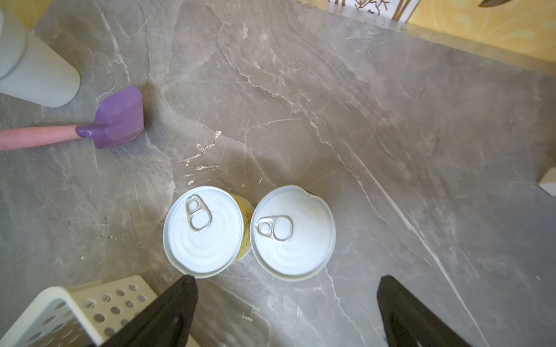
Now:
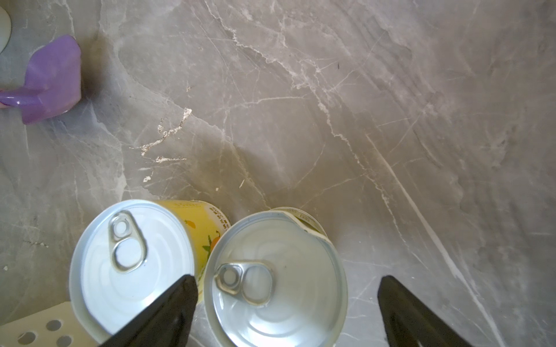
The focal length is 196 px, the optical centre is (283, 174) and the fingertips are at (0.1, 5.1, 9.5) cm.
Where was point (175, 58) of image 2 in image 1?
[207, 96]
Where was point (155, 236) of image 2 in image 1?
[216, 208]
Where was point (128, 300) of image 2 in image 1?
[201, 248]
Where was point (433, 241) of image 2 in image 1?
[393, 207]
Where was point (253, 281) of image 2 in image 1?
[279, 228]
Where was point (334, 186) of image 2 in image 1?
[324, 177]
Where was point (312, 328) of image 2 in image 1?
[316, 252]
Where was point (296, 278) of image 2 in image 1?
[305, 223]
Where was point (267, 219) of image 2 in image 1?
[284, 191]
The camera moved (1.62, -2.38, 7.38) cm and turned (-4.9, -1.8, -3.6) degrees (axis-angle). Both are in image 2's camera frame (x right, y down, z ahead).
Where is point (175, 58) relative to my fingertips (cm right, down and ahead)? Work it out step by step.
Match in image 1: (207, 96)
Lens distortion: small
With the camera's turn undone = (207, 96) rotated by (4.9, 1.8, 3.6) degrees = (217, 72)
Disparity in x = 217 - 175 = 42 px
Pixels from centre = 217 - 283 = -66 px
Depth = (focal length * move right - pixels from centre * move ahead) / disparity = (196 * 1.62 - (-66) * 7.38) / 42 = (317.52 - (-487.08)) / 42 = 804.6 / 42 = 19.2 cm
Right of the camera ~ -10.6 cm
Down from the camera ~ -10.7 cm
Offset = (right, down, depth) - fingertips = (-10.6, -10.7, 19.2) - (0.1, 5.1, 9.5) = (-10.7, -15.8, 9.7) cm
Would closing now pinch that exact spot? no
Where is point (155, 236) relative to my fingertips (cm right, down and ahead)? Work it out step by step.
Match in image 1: (216, 208)
Lens distortion: small
With the camera's turn undone = (216, 208) rotated by (4.9, 1.8, 3.6) degrees = (222, 187)
Disparity in x = 222 - 155 = 67 px
Pixels from centre = 222 - 283 = -61 px
Depth = (focal length * move right - pixels from centre * move ahead) / disparity = (196 * 1.62 - (-61) * 7.38) / 67 = (317.52 - (-450.18)) / 67 = 767.7 / 67 = 11.5 cm
Right of the camera ~ -7.6 cm
Down from the camera ~ 3.4 cm
Offset = (right, down, depth) - fingertips = (-7.6, 3.4, 11.5) - (0.1, 5.1, 9.5) = (-7.7, -1.7, 2.0) cm
Would closing now pinch that exact spot? no
